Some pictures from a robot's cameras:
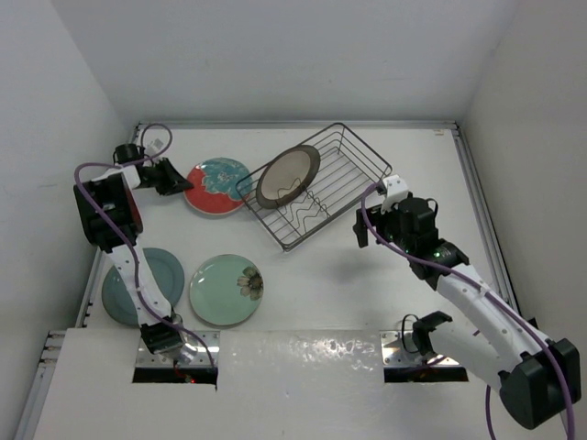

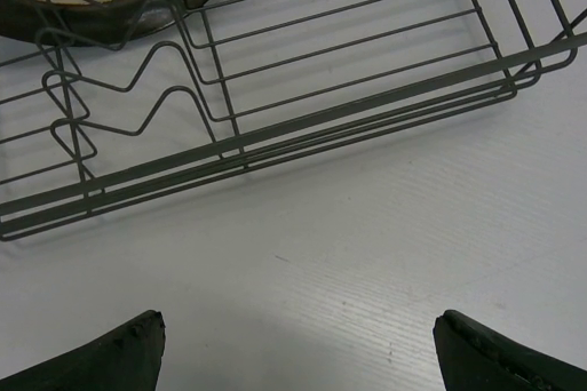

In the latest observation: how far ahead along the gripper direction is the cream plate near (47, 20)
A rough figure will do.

9 in from the fingertips.

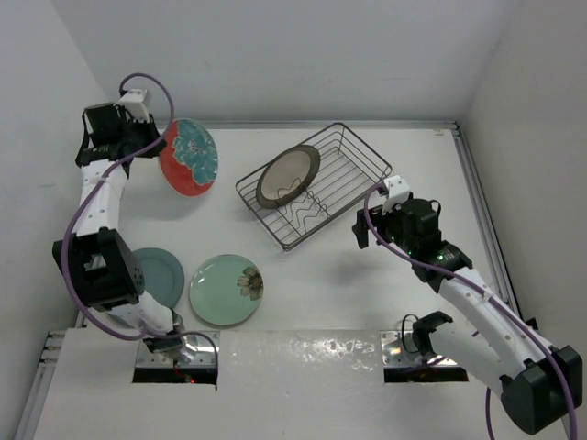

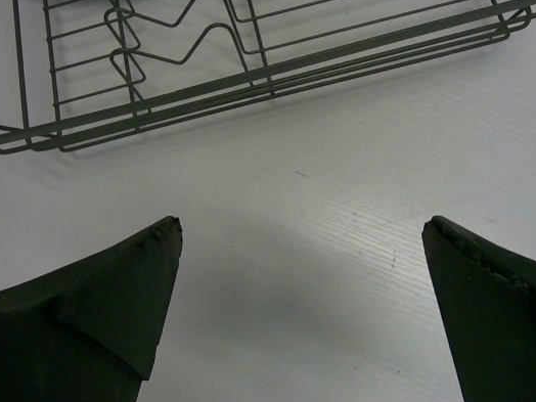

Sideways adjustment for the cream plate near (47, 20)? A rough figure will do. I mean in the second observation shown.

7 in left.

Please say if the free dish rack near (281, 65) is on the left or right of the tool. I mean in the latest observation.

Left for the free dish rack near (281, 65).

